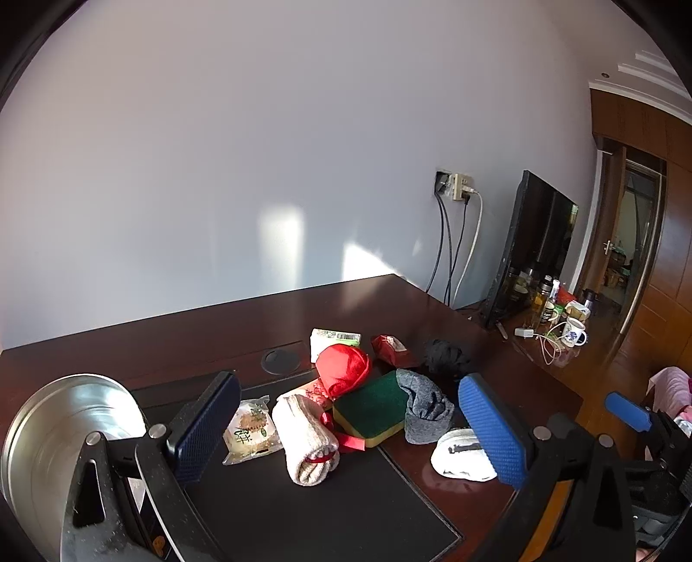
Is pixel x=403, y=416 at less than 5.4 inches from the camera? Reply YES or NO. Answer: NO
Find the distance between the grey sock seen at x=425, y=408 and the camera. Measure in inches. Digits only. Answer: 10.1
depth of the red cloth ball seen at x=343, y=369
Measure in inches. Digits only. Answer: 11.9
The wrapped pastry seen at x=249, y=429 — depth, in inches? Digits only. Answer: 9.8
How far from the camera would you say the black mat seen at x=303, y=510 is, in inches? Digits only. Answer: 7.7
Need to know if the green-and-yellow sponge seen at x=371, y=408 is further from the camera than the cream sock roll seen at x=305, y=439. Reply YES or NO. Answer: YES
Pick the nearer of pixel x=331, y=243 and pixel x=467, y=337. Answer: pixel x=467, y=337
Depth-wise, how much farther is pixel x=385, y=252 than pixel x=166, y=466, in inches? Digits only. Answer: 26.1
